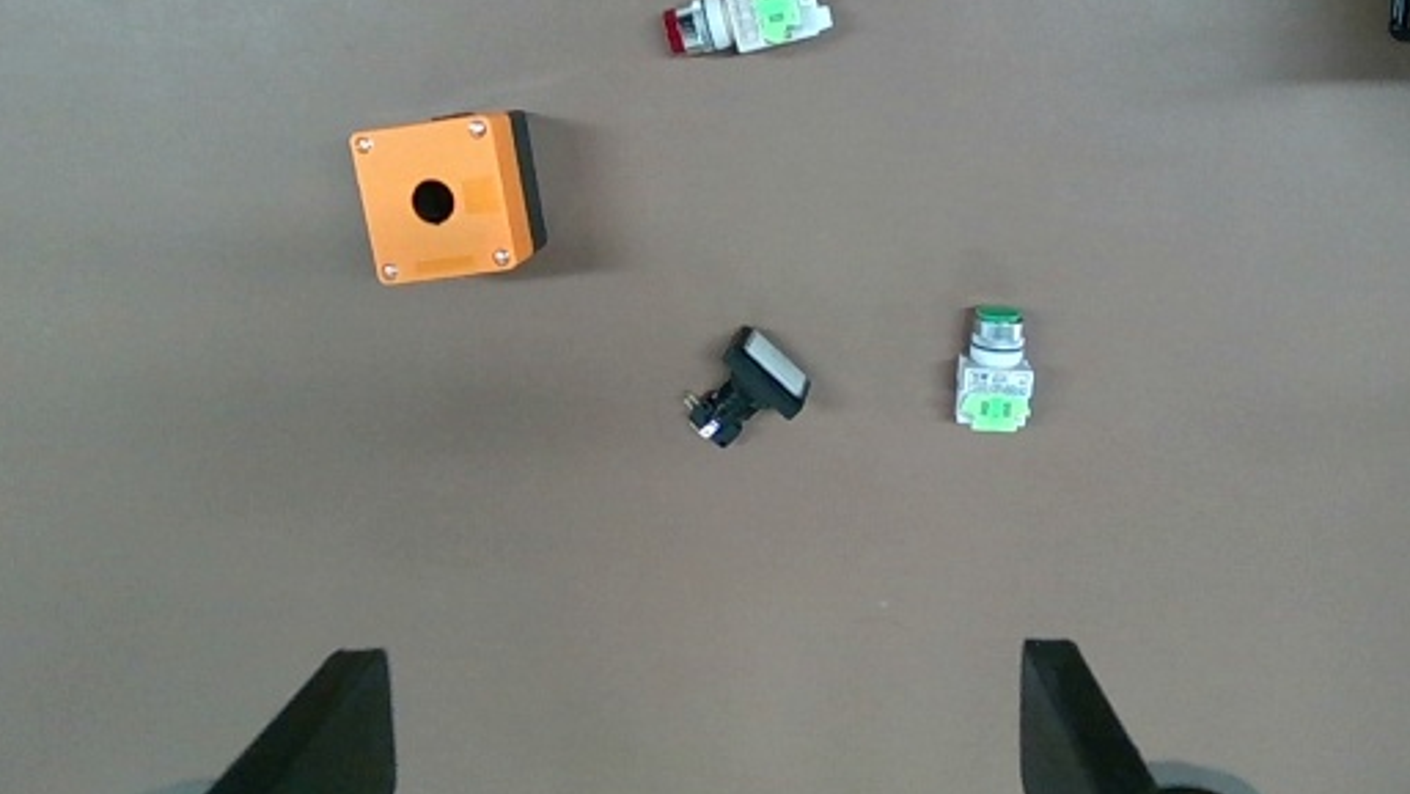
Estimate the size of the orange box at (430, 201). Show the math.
Physical span ~ 8.7 cm
Opposite edges: (363, 212), (537, 184)
Apparent span = sqrt((537 - 363)**2 + (212 - 184)**2) = 176 px
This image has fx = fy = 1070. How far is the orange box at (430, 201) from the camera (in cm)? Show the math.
Depth = focal length * physical span / apparent span = 1070 * 8.7 / 176 = 52.9 cm
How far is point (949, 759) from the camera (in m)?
0.64
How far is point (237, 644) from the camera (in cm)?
64.6
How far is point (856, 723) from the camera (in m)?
0.64
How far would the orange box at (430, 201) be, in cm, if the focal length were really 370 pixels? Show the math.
Depth = focal length * physical span / apparent span = 370 * 8.7 / 176 = 18.3 cm
